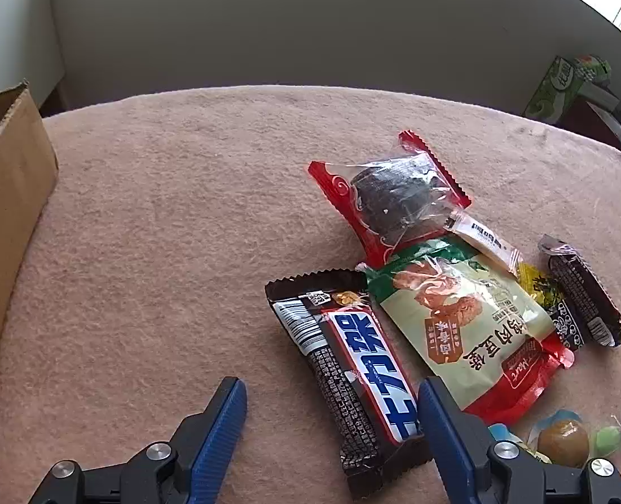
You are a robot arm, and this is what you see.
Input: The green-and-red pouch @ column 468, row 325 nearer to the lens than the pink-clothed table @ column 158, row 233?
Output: yes
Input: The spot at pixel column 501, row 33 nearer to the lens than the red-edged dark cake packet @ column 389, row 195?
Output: no
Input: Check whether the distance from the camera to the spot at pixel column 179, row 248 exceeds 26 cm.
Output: no
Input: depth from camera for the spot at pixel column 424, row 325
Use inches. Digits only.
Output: 5.4
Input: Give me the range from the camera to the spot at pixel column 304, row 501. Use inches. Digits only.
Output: 3.8
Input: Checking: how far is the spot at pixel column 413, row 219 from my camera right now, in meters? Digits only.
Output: 0.148
